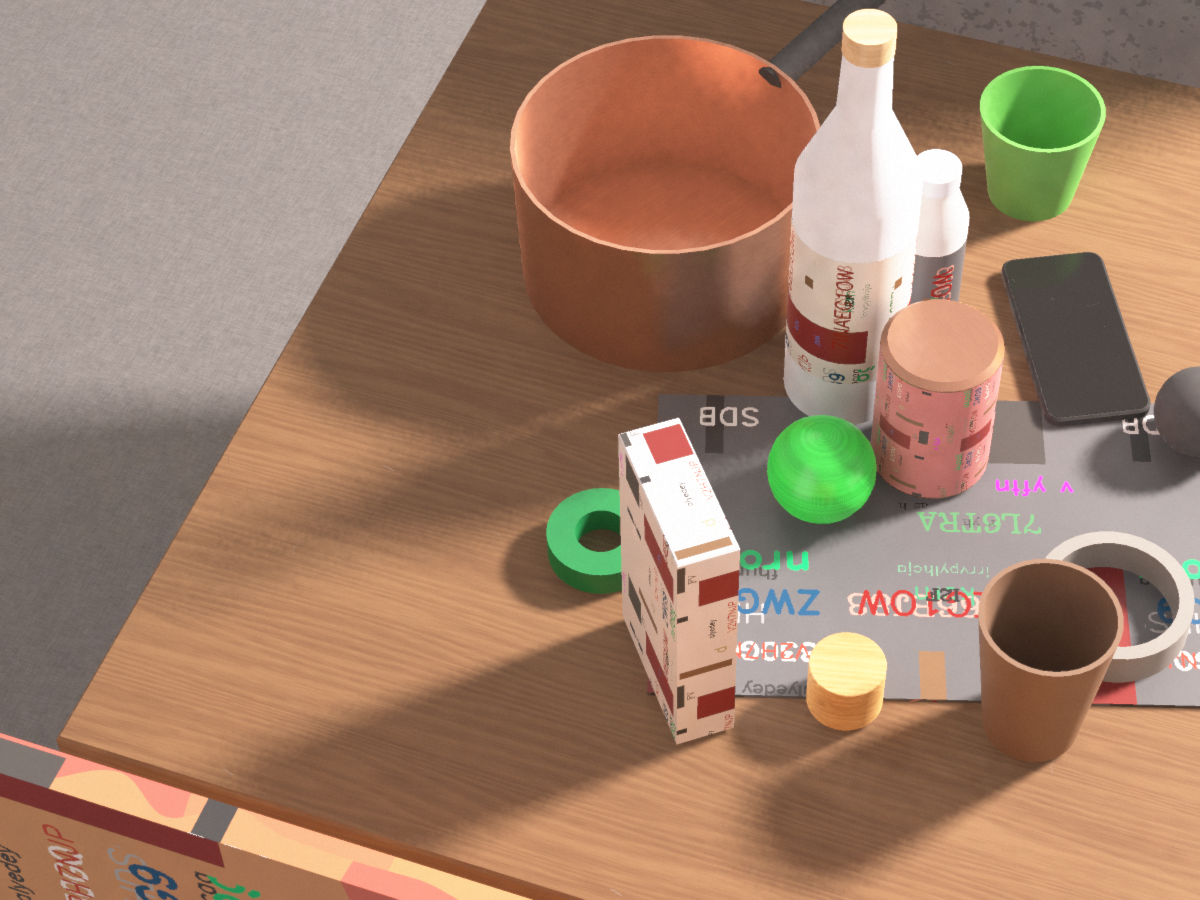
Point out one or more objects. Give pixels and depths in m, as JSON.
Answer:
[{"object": "cup", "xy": [1040, 123], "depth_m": 1.770}, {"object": "phone", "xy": [1075, 339], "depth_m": 1.676}]

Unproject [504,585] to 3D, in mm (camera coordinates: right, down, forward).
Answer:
(-58, 83, 1575)

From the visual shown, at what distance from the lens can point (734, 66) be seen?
171.6 cm

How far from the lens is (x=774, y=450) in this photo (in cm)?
157.0

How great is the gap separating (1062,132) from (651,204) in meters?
0.285

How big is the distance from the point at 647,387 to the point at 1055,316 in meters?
0.272

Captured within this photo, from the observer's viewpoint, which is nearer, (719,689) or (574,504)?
(719,689)

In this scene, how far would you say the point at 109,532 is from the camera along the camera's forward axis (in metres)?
2.502

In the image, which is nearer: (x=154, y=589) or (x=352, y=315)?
(x=154, y=589)

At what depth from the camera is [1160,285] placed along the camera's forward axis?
5.640ft

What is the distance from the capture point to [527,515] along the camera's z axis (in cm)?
160.8

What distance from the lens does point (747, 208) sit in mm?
1767

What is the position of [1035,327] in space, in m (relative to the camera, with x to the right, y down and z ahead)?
(0.284, -0.080, 1.683)

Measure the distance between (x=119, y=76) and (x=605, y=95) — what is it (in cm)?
130.6

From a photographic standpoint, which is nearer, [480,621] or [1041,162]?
[480,621]

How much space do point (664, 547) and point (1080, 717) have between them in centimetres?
26.6

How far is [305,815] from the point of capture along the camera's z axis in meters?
1.476

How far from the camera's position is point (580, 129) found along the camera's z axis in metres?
1.750
